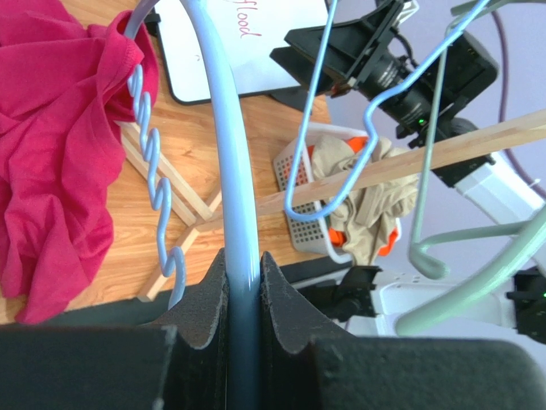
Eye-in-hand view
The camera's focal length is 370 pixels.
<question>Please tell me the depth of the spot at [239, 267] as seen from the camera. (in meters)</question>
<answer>Roughly 0.111m from the viewpoint.</answer>
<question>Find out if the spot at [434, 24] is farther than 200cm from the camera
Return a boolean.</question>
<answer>false</answer>
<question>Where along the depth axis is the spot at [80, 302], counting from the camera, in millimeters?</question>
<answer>Looks like 407mm.</answer>
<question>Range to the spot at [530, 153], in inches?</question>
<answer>It's roughly 30.3in from the lens.</answer>
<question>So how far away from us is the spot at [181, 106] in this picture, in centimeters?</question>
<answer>60.1cm from the camera.</answer>
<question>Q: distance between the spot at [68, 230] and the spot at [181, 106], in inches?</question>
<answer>Straight line: 11.9in.</answer>
